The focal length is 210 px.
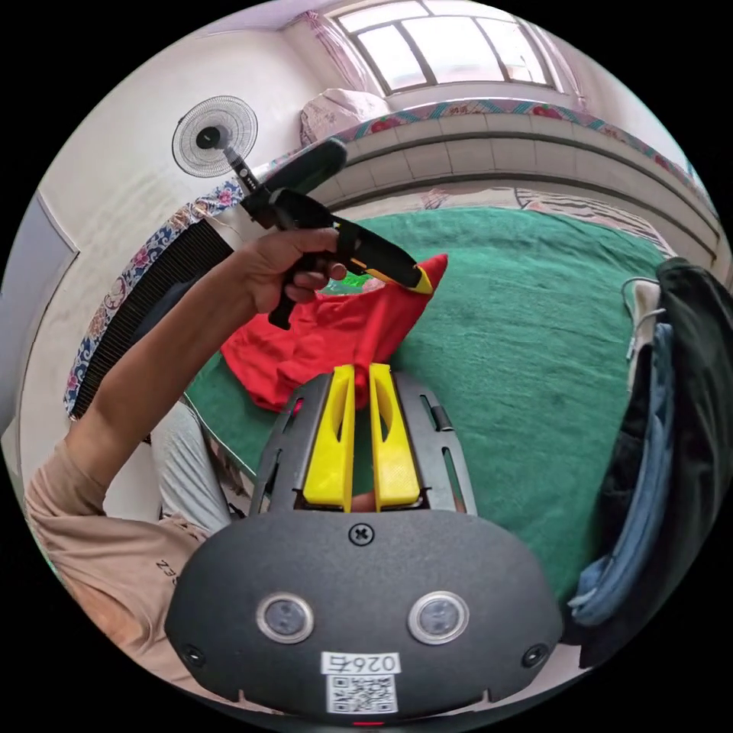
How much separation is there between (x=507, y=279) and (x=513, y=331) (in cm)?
13.3

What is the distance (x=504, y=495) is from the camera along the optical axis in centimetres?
21.8

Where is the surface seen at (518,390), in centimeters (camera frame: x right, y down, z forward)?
(21.8, 2.5, 27.0)

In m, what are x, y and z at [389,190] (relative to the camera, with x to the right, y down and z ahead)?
(0.134, -1.233, 1.150)

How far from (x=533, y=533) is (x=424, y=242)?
0.650m

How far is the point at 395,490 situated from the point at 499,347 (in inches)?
13.02

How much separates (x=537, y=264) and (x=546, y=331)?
18.9cm

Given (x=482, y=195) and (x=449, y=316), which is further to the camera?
(x=482, y=195)

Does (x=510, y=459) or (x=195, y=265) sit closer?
(x=510, y=459)

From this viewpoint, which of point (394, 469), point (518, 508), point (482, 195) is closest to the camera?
point (394, 469)

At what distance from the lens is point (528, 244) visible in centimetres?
37.4

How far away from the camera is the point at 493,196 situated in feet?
1.749

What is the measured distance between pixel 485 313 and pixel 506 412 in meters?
0.183

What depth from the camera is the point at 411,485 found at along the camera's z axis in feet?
0.208

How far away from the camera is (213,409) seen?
527mm

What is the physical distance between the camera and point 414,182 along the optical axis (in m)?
1.054

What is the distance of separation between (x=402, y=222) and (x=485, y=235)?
0.900ft

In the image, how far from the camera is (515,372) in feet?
0.929

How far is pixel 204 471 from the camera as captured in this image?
1.546 ft

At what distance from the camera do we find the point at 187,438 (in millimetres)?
472

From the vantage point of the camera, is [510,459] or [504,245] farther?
[504,245]

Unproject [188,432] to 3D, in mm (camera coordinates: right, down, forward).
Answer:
(-524, 171, 483)

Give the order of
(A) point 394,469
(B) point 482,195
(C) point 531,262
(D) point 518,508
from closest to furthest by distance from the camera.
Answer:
1. (A) point 394,469
2. (D) point 518,508
3. (C) point 531,262
4. (B) point 482,195
